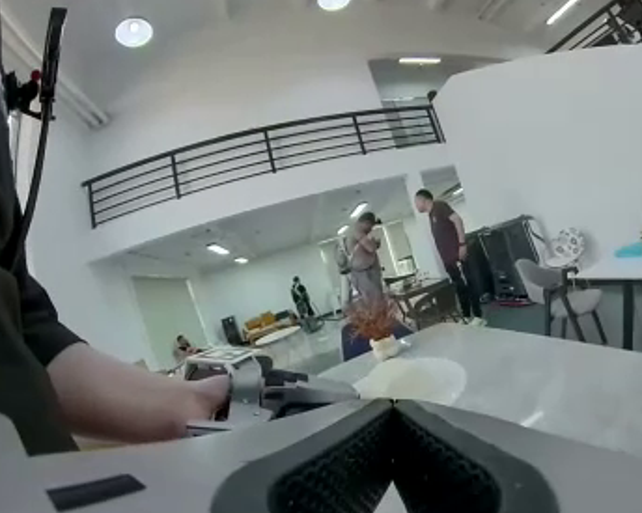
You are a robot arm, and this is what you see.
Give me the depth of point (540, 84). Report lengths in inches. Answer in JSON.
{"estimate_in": 93.8}
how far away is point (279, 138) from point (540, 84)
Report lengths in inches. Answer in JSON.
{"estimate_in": 149.0}
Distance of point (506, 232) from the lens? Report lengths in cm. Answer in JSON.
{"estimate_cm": 281.8}
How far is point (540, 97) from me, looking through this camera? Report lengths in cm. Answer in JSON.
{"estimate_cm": 243.8}
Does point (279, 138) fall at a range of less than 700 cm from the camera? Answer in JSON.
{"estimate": true}
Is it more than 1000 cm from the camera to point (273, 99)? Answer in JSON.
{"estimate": false}
